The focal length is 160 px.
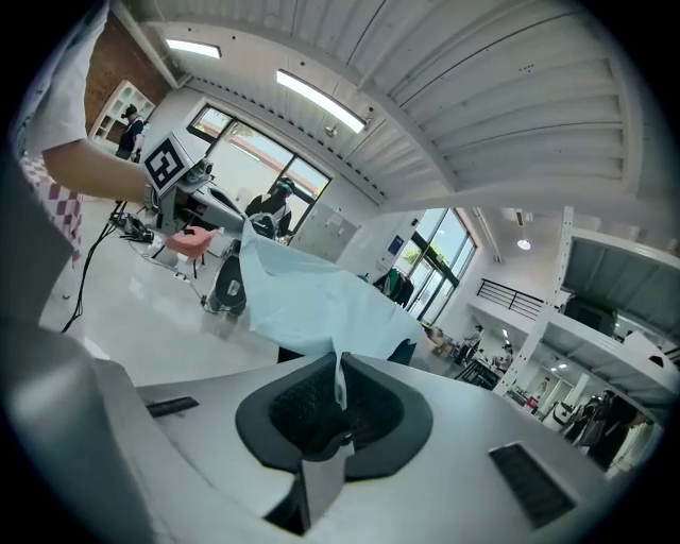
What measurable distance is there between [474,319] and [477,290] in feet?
4.674

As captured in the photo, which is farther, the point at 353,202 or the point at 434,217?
the point at 434,217

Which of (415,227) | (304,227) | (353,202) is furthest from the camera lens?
(415,227)

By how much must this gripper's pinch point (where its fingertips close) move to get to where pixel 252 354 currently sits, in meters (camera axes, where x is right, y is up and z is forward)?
(-0.787, -0.700, 1.144)

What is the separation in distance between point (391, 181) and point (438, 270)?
3684mm

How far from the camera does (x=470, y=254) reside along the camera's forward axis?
17.391ft

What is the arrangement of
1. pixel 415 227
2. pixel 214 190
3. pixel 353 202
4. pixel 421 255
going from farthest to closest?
pixel 421 255
pixel 415 227
pixel 353 202
pixel 214 190

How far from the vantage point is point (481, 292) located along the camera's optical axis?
5.247 meters

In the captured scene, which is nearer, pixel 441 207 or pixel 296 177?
pixel 441 207

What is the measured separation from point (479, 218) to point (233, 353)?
6.877m

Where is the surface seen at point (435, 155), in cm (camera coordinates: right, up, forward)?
(109.2, 133.1, 144.7)

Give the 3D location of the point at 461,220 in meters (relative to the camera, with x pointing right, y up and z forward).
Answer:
(4.248, 1.775, 4.683)

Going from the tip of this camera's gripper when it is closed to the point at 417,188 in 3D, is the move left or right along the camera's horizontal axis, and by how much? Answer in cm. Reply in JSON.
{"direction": "right", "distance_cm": 131.1}

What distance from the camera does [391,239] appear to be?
3.762 m

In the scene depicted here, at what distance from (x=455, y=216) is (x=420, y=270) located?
2.296 m

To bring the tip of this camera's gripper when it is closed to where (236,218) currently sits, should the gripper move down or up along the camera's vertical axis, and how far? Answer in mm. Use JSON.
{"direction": "up", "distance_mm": 142}

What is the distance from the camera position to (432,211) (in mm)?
4214

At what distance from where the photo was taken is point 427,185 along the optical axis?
2.157 metres

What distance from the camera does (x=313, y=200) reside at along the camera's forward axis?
327.7cm

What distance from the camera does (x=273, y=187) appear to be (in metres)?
2.941

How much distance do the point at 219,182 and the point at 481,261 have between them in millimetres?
8760

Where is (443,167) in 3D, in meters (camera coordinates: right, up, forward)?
(1.232, 1.238, 1.516)

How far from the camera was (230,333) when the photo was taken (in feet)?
4.302

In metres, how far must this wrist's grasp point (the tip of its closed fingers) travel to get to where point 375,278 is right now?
3.909

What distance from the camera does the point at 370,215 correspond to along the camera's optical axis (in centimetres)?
345.0

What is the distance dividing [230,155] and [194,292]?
2872 mm
